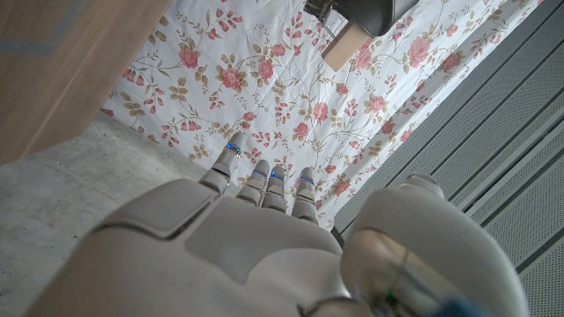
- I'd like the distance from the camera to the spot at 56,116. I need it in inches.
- The depth of the spot at 56,116 is 15.3 inches.
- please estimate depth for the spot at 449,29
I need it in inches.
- The z-distance from the camera to the spot at 449,29 is 26.5 inches.
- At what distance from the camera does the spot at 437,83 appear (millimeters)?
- The camera is separated from the spot at 437,83 by 750 millimeters.
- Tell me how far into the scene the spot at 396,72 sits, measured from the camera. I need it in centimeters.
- Looking through the camera, the spot at 396,72 is about 69.8 centimeters away.
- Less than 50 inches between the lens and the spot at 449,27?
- Yes.
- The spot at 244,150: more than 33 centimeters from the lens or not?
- Yes.
